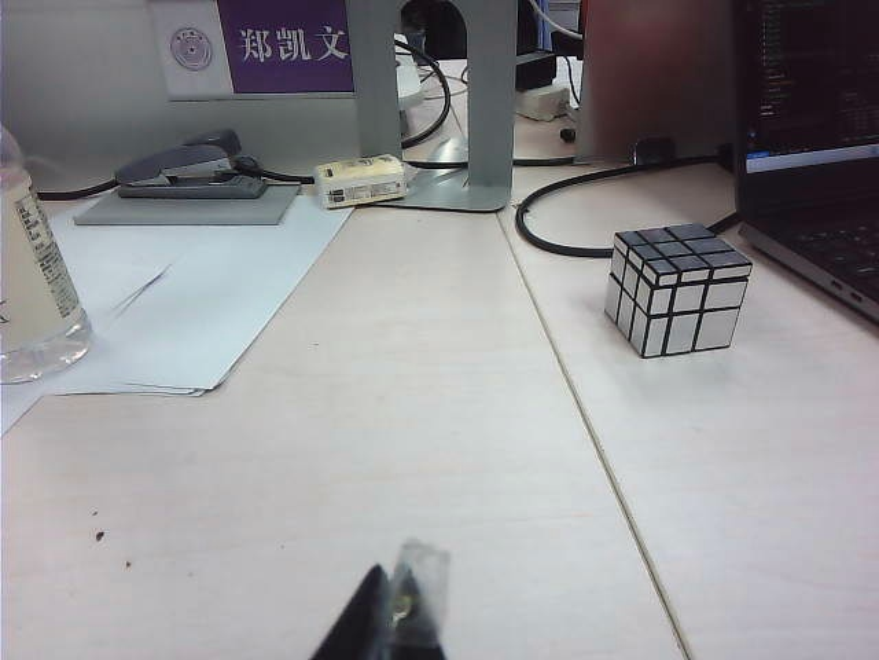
Question: To pick up the cube at pixel (679, 281), how wide is it across? [m]
Answer: 0.078 m

Question: Let me check the distance from the bottle at pixel (44, 322) to the cube at pixel (679, 281). [m]
Answer: 0.354 m

